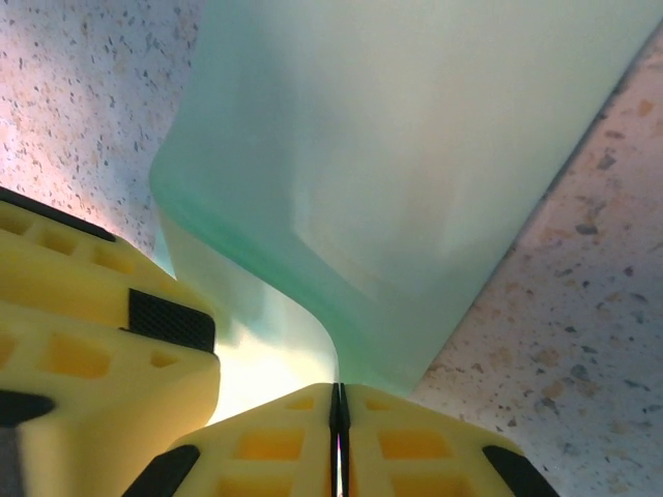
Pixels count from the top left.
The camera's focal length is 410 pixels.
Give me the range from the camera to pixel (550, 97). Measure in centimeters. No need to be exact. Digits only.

7

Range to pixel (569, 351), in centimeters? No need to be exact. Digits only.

8

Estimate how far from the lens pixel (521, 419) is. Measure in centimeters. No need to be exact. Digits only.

9

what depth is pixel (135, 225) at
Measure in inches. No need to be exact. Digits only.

6

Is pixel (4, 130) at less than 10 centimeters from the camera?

nope

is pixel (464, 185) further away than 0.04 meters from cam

yep

